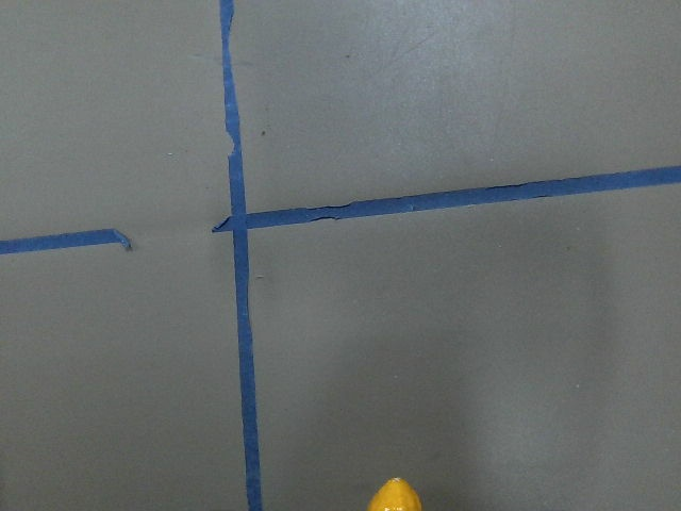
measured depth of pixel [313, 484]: 30.9 centimeters
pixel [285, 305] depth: 31.9 centimeters
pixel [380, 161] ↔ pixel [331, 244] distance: 6.2 centimeters
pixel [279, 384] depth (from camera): 31.6 centimeters
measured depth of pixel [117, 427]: 33.1 centimeters
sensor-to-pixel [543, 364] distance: 29.3 centimeters
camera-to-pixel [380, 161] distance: 31.5 centimeters
